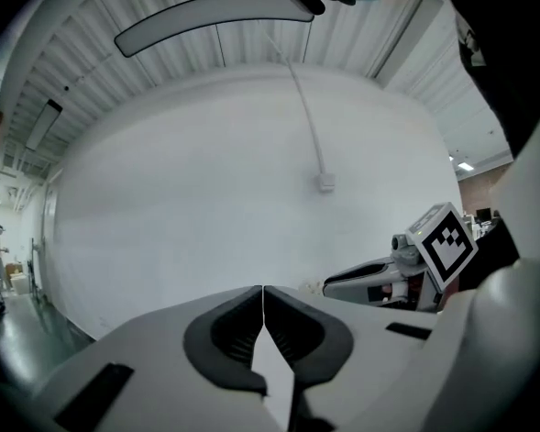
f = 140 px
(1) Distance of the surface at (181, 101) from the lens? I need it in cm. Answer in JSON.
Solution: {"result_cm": 75.4}
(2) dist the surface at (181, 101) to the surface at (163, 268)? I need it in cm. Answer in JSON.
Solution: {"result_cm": 117.5}
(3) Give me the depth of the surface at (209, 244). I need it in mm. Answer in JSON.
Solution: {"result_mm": 642}
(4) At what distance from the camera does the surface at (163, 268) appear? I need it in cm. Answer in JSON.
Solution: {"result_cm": 60.7}
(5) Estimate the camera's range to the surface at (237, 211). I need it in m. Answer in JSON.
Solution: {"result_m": 0.671}
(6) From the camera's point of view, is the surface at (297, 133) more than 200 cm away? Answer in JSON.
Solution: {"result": false}
